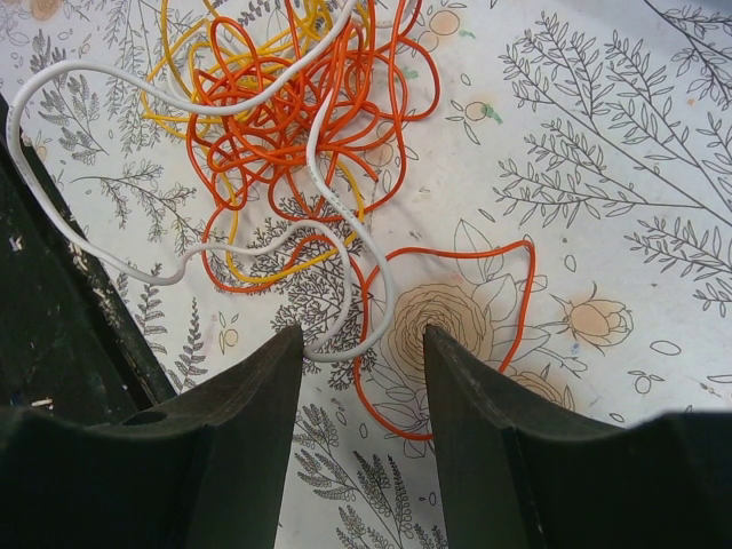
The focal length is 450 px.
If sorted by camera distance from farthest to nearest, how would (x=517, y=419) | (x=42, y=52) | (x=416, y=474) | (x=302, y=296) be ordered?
(x=42, y=52)
(x=302, y=296)
(x=416, y=474)
(x=517, y=419)

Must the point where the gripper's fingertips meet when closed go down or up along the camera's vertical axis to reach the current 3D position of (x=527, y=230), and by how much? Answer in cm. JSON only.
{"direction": "up", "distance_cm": 3.7}

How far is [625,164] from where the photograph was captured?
0.15 meters

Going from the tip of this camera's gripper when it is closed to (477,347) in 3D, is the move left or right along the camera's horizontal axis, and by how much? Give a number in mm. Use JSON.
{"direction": "right", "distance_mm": 42}

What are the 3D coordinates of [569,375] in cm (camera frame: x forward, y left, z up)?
(15.2, -6.9, -3.3)

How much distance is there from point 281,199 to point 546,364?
0.13 metres

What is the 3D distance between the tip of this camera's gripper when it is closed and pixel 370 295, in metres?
0.03

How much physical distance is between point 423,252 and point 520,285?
37mm

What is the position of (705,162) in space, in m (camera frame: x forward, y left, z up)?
(0.147, -0.112, 0.039)

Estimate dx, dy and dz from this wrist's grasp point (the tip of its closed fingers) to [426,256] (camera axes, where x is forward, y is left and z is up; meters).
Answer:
(0.025, -0.024, 0.028)

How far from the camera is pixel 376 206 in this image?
182 mm

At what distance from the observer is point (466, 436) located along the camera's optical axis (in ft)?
0.28

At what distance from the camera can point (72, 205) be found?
244 mm

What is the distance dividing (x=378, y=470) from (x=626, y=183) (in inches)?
5.37

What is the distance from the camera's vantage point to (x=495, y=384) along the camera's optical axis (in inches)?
3.68

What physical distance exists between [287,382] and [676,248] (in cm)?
13.2

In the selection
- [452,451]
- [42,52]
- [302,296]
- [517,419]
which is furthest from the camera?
[42,52]

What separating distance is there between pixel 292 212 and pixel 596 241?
121 mm

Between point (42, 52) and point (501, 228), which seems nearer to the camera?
point (501, 228)

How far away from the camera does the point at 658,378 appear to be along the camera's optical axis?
143 millimetres

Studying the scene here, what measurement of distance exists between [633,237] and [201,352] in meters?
0.18

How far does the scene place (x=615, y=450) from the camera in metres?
0.04

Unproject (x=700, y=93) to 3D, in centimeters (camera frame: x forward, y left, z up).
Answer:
(15.1, -11.3, 6.3)

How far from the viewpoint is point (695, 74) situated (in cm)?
15.2

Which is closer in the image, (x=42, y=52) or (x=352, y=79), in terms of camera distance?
(x=352, y=79)

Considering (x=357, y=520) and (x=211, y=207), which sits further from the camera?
(x=211, y=207)

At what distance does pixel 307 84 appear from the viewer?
18.6cm
